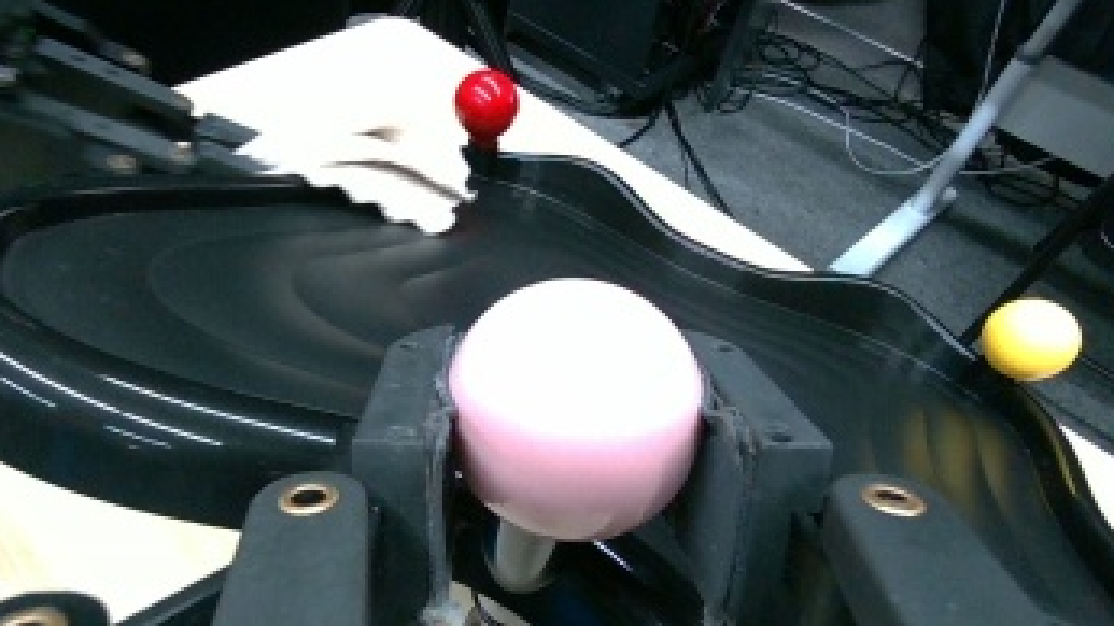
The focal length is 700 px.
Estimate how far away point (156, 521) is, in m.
0.327
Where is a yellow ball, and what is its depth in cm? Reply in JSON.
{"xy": [1031, 337], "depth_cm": 26.9}
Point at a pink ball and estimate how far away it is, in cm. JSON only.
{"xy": [576, 401], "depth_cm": 7.7}
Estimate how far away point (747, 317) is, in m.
0.303
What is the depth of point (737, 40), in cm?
145.7
